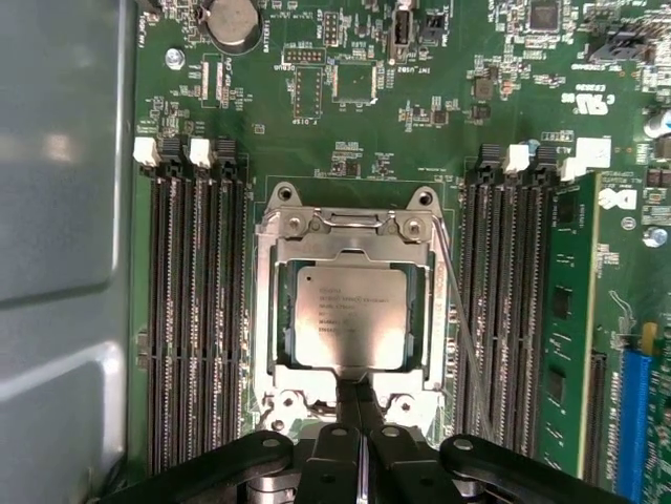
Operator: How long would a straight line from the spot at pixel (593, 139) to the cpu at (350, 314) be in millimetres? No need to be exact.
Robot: 121 mm
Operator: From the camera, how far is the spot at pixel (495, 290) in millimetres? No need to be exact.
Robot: About 167 mm.
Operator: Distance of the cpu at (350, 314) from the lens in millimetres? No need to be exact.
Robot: It's 162 mm away.
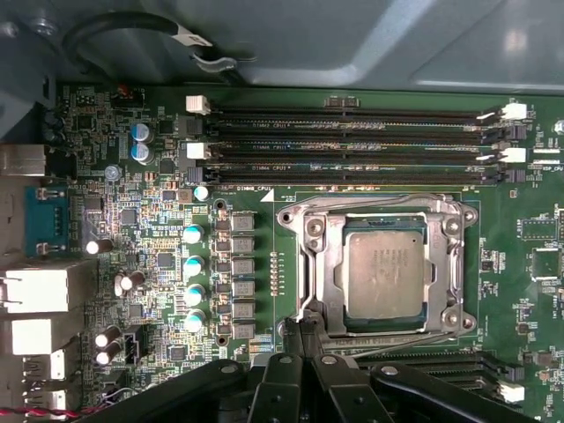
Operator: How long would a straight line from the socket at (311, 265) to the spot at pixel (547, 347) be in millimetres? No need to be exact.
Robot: 141 mm
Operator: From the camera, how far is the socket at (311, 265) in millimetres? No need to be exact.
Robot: About 171 mm.
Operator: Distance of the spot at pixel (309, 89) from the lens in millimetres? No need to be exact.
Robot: It's 172 mm away.
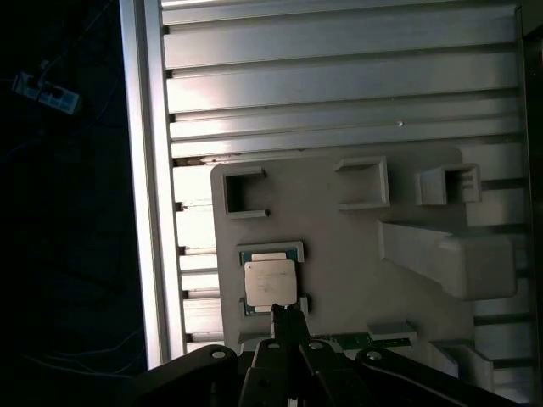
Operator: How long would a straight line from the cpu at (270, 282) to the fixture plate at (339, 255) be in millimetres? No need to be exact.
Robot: 65 mm
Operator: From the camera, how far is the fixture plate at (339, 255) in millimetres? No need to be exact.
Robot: About 292 mm.
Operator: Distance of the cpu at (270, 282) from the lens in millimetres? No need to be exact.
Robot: It's 279 mm away.
